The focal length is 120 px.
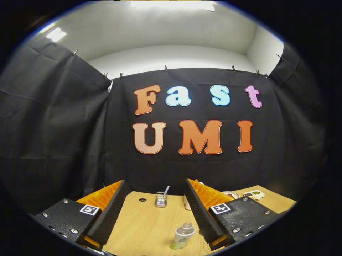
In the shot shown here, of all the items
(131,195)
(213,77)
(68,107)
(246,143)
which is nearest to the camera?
(68,107)

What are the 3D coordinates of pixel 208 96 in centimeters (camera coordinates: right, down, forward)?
(34.2, -32.7, 97.9)

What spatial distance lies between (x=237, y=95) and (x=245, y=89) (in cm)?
19.0

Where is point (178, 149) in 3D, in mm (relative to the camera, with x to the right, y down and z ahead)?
(58, 183, 871)

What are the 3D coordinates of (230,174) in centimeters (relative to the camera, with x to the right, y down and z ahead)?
(48.8, 40.9, 77.3)

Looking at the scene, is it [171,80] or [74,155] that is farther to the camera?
[171,80]

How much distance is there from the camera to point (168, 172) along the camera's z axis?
83.5 cm

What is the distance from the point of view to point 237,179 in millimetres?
755

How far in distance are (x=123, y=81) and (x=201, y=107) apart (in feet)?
3.047

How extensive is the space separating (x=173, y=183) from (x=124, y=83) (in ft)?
4.111

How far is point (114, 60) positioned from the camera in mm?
1771

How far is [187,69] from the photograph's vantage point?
44.58 inches

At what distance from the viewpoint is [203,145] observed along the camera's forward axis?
85.2 centimetres

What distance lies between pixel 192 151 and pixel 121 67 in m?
1.936

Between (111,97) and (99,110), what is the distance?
8.91 inches

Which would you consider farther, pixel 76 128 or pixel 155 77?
pixel 155 77

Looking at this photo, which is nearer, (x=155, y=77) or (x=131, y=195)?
(x=131, y=195)

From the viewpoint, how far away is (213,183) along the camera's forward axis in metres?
0.770

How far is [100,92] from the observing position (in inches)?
38.80

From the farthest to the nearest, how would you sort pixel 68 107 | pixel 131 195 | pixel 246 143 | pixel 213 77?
1. pixel 213 77
2. pixel 246 143
3. pixel 131 195
4. pixel 68 107

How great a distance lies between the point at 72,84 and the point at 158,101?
78.3 cm

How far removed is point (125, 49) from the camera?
1.864 metres

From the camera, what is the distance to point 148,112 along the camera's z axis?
996 mm
